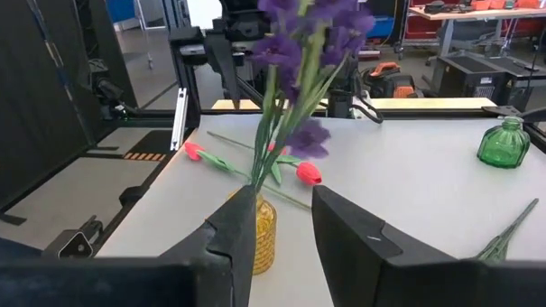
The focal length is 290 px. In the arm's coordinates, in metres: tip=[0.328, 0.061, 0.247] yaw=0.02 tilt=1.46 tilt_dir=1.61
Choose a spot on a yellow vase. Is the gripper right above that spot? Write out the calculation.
Yellow vase: at (266, 217)
Where the gripper would land: below the image
Gap right in the image ~ -0.021 m
Gap up in the image ~ 0.177 m
Image right, in the arm's axes = (cos(yaw), sin(yaw)) = (cos(0.02), sin(0.02)) = (1.000, 0.020)
Image up, in the arm's axes = (-sin(yaw), cos(yaw)) = (-0.020, 1.000)
Move = gap right * image right + gap up * image up = -0.021 * (1.000, 0.020) + 0.177 * (-0.020, 1.000) = (-0.025, 0.177) m
Target = tip + move = (0.328, 0.061) + (-0.025, 0.177) = (0.303, 0.238) m
Length of the move = sqrt((-0.025)**2 + 0.177**2) = 0.179 m
Lined up (within 0.02 m)? 0.179 >= 0.02, so no
